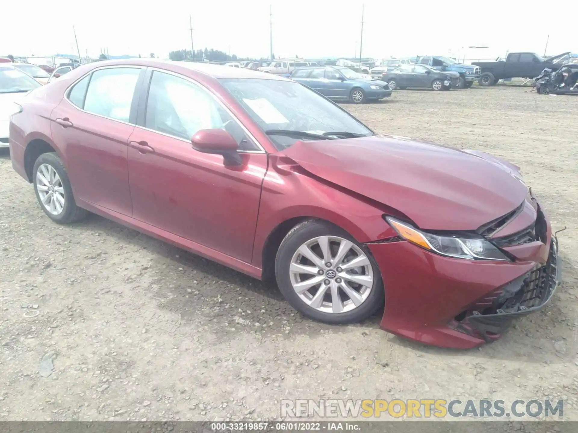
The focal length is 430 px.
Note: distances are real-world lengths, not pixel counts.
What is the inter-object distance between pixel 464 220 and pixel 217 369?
5.21 ft

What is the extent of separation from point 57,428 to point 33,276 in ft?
5.62

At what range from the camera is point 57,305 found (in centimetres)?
299

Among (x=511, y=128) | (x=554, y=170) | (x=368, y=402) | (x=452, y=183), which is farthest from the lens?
(x=511, y=128)

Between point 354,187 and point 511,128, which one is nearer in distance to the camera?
point 354,187

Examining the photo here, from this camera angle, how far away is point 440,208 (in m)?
2.40

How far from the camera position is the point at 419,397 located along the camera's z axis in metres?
2.23

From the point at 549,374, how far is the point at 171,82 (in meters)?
3.18

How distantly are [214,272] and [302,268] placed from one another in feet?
3.31

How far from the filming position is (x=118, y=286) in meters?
3.26

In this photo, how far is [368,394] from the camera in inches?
88.4

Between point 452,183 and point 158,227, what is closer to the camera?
point 452,183

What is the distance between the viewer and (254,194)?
281 cm

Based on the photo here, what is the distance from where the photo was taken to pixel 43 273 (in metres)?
3.42

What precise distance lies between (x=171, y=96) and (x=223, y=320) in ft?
5.74

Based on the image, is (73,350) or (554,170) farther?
(554,170)

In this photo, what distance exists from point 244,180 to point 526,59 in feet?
95.9

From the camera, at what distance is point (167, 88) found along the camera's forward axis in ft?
11.1

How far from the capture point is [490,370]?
239 centimetres

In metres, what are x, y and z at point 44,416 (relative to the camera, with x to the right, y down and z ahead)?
(-1.18, 0.96, 2.09)

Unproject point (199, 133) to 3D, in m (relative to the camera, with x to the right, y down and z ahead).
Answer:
(-0.57, -0.53, 2.78)

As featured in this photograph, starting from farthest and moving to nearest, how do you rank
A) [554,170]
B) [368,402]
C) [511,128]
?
[511,128] > [554,170] > [368,402]

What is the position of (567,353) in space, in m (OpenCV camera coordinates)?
(1.62, 0.80, 2.53)
